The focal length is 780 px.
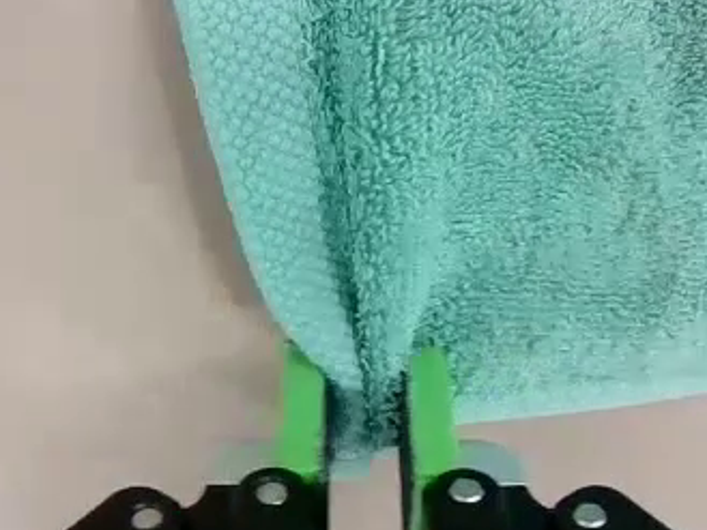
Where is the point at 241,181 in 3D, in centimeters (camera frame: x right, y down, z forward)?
(-1.9, -1.4, 12.9)

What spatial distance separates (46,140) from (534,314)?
9.9 cm

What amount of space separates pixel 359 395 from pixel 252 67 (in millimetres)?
61

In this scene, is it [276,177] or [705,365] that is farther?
[705,365]

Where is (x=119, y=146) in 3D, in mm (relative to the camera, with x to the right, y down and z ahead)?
(-42, -21, 133)

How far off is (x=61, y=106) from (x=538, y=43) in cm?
8.5

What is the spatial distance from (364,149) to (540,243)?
0.131 ft

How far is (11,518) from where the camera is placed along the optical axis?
0.569 feet

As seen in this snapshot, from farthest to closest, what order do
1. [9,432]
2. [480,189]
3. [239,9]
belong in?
[9,432] > [480,189] > [239,9]

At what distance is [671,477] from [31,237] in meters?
0.156

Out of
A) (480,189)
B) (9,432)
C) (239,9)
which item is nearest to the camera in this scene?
(239,9)

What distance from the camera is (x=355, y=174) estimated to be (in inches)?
5.24

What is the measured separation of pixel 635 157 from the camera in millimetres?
139

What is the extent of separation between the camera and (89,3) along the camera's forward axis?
0.121m

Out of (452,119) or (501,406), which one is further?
(501,406)

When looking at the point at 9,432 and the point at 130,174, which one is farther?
the point at 9,432

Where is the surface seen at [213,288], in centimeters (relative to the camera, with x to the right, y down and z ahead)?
(-2.7, 0.5, 14.7)

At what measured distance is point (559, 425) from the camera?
16.7cm

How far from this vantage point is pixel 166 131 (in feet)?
0.435

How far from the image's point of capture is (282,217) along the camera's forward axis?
0.434 feet

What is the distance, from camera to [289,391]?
13.0cm

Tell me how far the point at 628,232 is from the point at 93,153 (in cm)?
10.2

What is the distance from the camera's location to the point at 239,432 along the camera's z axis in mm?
163
